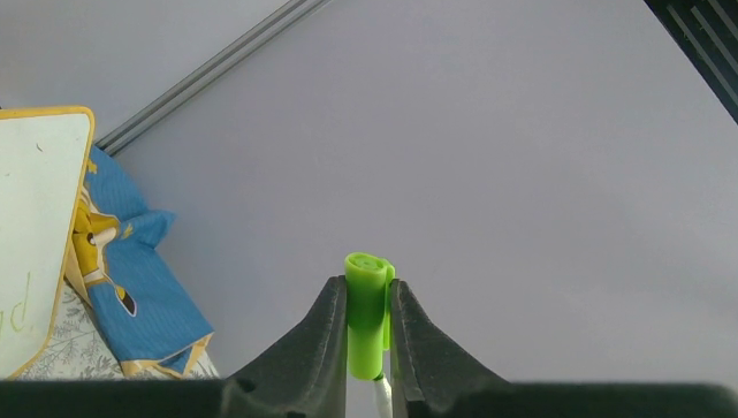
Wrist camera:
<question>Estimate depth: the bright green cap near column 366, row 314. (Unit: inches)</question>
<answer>I'd say 5.7 inches.</answer>
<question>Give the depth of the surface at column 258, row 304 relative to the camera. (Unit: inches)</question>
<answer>35.6 inches or so.</answer>
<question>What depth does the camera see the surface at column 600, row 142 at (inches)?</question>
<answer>31.8 inches or so.</answer>
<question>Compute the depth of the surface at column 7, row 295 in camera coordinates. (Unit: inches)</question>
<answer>Somewhere near 17.2 inches.</answer>
